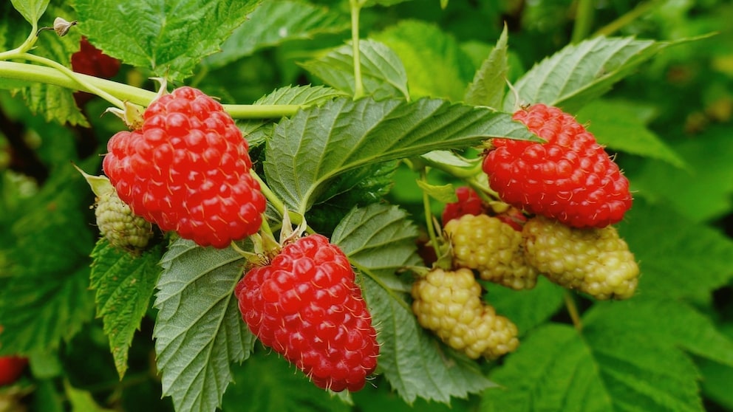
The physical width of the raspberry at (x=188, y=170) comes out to 23 millimetres.
